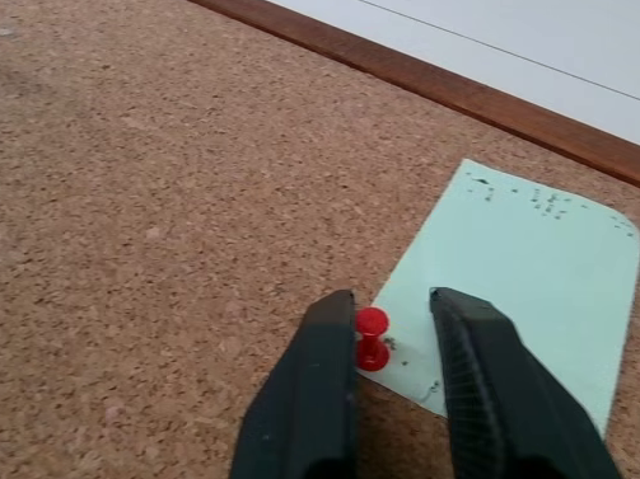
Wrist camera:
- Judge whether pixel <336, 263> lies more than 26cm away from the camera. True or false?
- False
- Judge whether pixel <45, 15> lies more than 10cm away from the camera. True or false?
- True
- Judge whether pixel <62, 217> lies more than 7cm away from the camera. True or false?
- True
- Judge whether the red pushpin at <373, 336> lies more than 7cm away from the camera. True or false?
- True
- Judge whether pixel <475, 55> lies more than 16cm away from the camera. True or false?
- True
